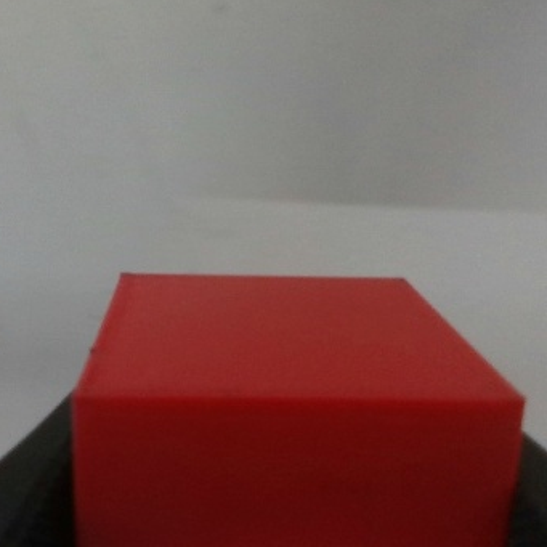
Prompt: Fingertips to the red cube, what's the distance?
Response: about 1.0 inches

